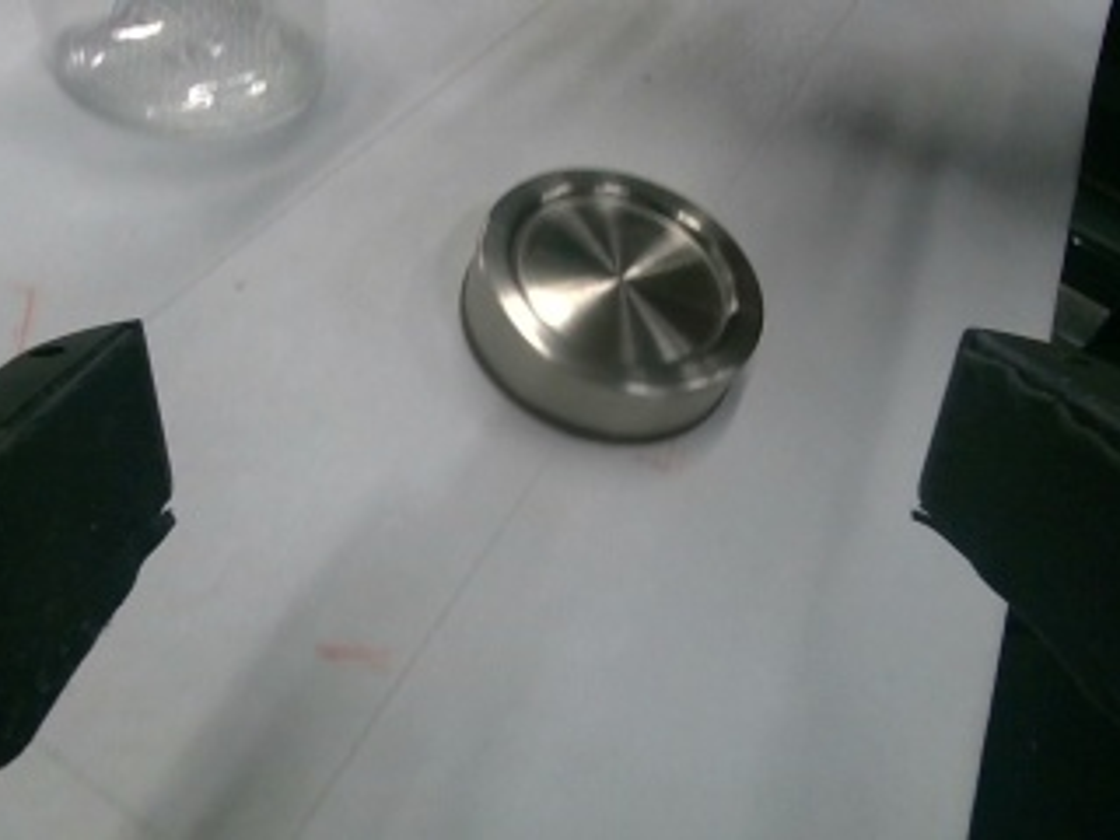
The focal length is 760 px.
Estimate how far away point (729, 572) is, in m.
0.17
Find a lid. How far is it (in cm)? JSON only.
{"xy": [610, 302], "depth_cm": 18.0}
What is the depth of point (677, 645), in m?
0.15
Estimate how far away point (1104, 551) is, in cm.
6.5
